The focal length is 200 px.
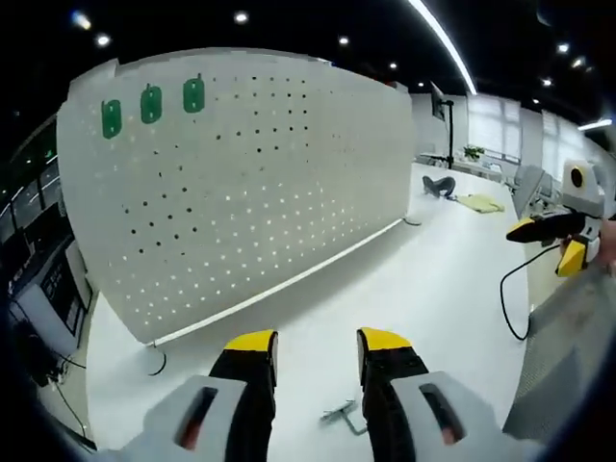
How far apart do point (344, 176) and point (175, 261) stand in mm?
303

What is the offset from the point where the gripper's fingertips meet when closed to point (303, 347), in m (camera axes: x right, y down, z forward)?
(-0.010, 0.096, 0.114)

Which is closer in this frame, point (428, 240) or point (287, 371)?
point (287, 371)

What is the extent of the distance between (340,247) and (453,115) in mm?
6129

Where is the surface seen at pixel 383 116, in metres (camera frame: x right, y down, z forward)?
(0.152, -0.258, 0.368)

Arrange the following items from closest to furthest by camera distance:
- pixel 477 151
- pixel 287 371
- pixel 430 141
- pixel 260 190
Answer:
pixel 287 371 < pixel 260 190 < pixel 477 151 < pixel 430 141

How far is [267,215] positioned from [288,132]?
121mm

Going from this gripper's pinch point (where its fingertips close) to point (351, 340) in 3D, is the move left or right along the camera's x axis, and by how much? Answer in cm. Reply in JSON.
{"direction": "right", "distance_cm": 5.4}

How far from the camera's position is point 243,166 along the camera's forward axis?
23.5cm

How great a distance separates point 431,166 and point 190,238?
195.8 cm

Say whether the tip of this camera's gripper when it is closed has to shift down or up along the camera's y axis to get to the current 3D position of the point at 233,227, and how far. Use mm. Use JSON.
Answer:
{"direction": "up", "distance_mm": 61}

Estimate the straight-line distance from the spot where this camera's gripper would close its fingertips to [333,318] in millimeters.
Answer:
177

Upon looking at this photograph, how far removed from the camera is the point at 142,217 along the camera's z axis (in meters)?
0.171

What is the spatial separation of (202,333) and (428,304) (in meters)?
0.361

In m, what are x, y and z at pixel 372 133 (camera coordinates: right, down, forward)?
(0.118, -0.207, 0.362)

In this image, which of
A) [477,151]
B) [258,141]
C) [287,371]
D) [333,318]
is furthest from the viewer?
[477,151]

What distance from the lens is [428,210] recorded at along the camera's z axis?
0.640m

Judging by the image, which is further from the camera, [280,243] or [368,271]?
[368,271]

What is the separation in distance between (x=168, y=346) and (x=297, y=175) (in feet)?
1.100

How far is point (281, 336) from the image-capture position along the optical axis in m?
0.256

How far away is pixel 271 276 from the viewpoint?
0.325 metres

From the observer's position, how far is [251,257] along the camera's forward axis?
289 mm

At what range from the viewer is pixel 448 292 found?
0.296 meters

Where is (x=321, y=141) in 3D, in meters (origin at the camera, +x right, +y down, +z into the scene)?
(0.013, -0.148, 0.296)

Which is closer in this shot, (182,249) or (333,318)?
(182,249)

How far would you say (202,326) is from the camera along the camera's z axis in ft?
0.867

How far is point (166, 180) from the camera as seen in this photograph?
179 millimetres
